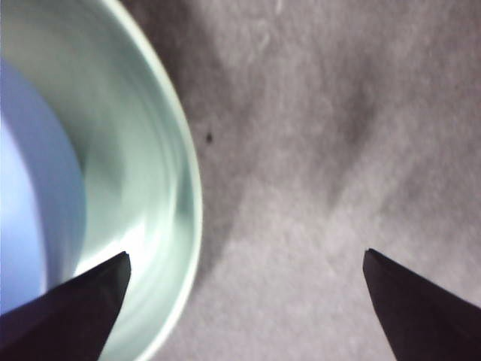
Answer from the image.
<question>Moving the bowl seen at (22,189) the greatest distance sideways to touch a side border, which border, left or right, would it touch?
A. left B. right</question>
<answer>B. right</answer>
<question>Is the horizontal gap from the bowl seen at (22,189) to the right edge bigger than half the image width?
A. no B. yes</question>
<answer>B. yes</answer>
